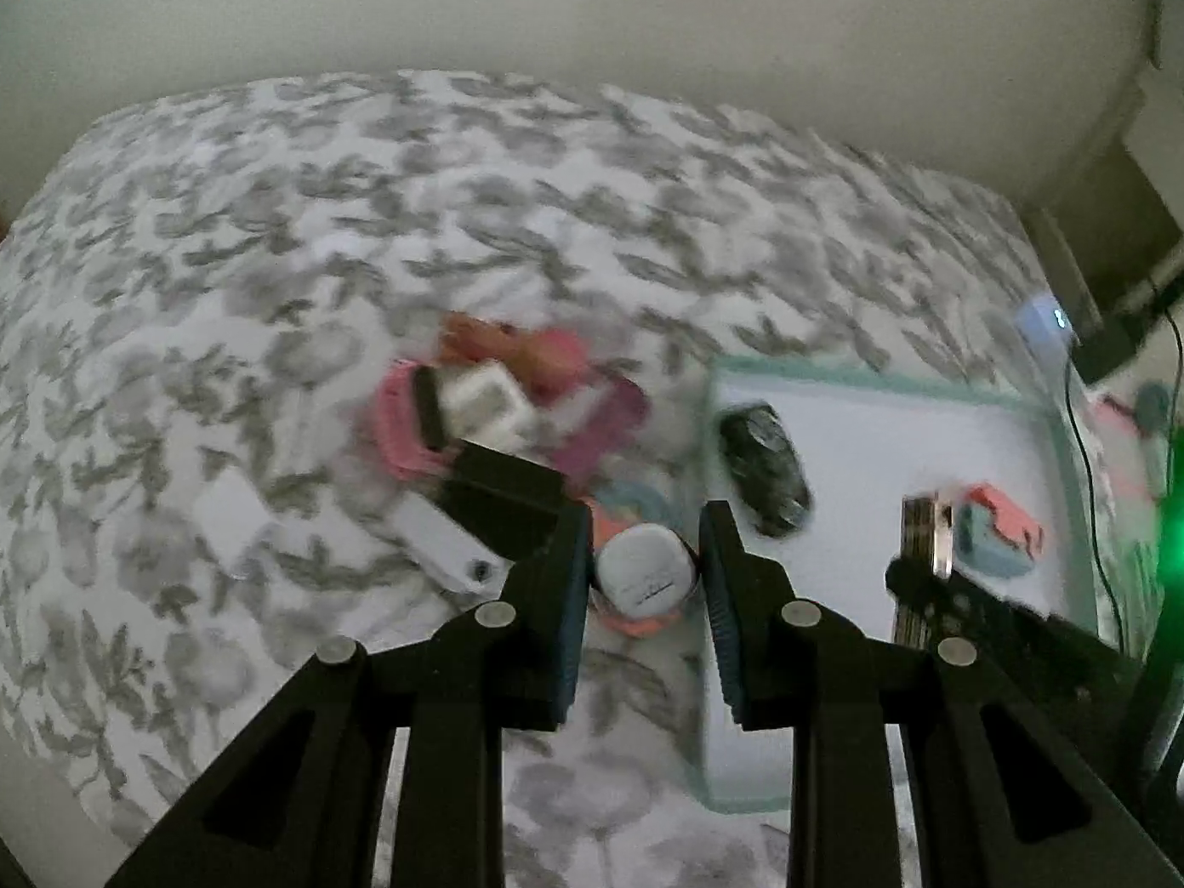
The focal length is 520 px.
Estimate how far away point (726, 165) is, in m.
0.40
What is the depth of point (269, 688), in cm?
17.4
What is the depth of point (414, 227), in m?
0.32
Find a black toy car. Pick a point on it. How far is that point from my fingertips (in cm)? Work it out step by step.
Where the fingertips would meet: at (639, 519), depth ~ 13.1 cm
Black toy car: at (762, 460), depth ~ 24.8 cm
Ahead = object depth - fingertip depth = 24.8 - 13.1 = 11.7 cm
Right of the fingertips ~ 6.0 cm
Down from the fingertips ~ 0.3 cm
Total distance = sqrt(ahead**2 + right**2 + down**2) = sqrt(11.7**2 + 6.0**2 + 0.3**2) = 13.2 cm
